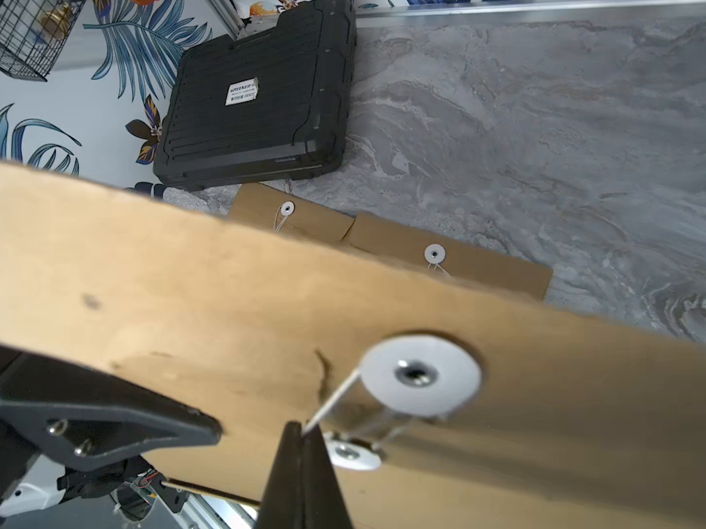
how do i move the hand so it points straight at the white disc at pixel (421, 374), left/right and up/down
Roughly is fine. 2 cm to the right, 4 cm up
